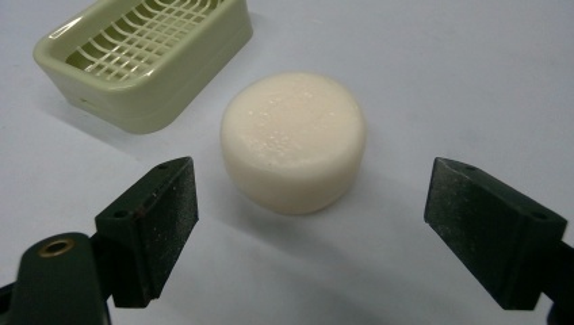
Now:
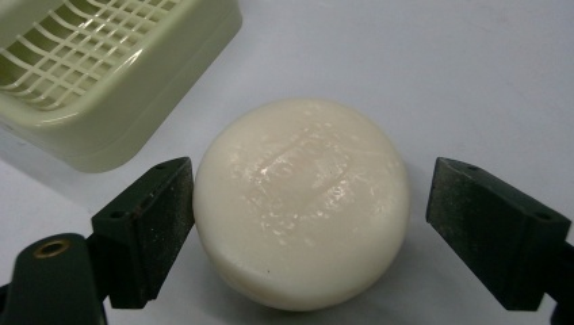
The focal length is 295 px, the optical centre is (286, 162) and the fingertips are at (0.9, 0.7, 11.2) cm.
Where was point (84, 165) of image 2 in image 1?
[134, 127]
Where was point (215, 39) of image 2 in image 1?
[233, 43]
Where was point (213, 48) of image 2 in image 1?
[230, 49]
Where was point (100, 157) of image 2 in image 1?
[147, 120]
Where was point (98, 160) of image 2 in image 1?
[145, 122]
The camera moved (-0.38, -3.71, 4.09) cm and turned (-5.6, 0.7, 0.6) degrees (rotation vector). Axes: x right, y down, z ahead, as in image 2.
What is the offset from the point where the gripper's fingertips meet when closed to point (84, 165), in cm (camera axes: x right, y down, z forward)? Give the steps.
In image 1: (134, 127)
Lens distortion: small
Corrected for the turn = (134, 127) rotated by (5.6, -0.7, -0.6) degrees = (126, 99)
Disparity in y = 99 − 165 = -66 px
Pixels from centre = 99 − 162 = -63 px
Depth = (focal length × move down − pixels from centre × move ahead) ÷ disparity = (295 × (-3.71) − (-63) × 4.09) ÷ (-66) = (-1094.45 − (-257.67)) ÷ (-66) = -836.78 ÷ (-66) = 12.7 cm
Right of the camera = (x − centre x) × depth ÷ focal length = (84 − 286) × 12.7 ÷ 295 = -8.7 cm
Down from the camera = (y − centre y) × depth ÷ focal length = (165 − 162) × 12.7 ÷ 295 = 0.1 cm
Offset = (right, down, depth) − fingertips = (-8.7, 0.1, 12.7) − (0.9, 0.7, 11.2) = (-9.6, -0.6, 1.5) cm
Between the fingers? no
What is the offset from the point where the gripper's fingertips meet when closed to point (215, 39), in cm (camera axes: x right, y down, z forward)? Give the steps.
In image 1: (233, 43)
Lens distortion: small
Corrected for the turn = (233, 43) rotated by (5.6, -0.7, -0.6) degrees = (225, 8)
Disparity in y = 8 − 39 = -31 px
Pixels from centre = 8 − 162 = -154 px
Depth = (focal length × move down − pixels from centre × move ahead) ÷ disparity = (295 × (-3.71) − (-154) × 4.09) ÷ (-31) = (-1094.45 − (-629.86)) ÷ (-31) = -464.59 ÷ (-31) = 15.0 cm
Right of the camera = (x − centre x) × depth ÷ focal length = (215 − 286) × 15.0 ÷ 295 = -3.6 cm
Down from the camera = (y − centre y) × depth ÷ focal length = (39 − 162) × 15.0 ÷ 295 = -6.3 cm
Offset = (right, down, depth) − fingertips = (-3.6, -6.3, 15.0) − (0.9, 0.7, 11.2) = (-4.5, -7.0, 3.8) cm
Between the fingers? no
